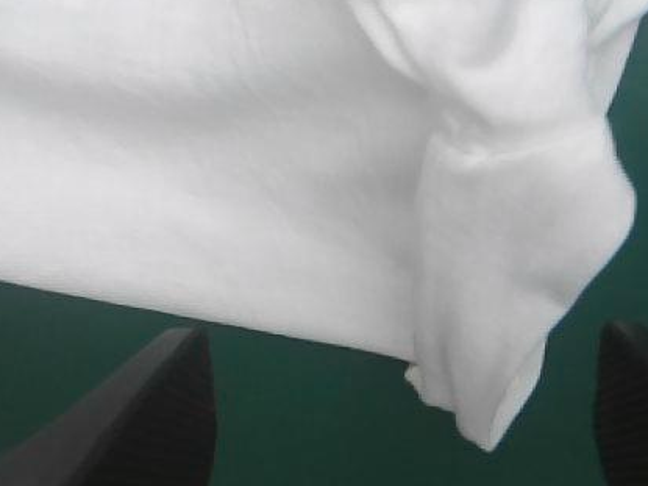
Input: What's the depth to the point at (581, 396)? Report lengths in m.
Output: 0.205 meters
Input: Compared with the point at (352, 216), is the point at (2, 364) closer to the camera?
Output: nope
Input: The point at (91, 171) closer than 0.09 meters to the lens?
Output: nope
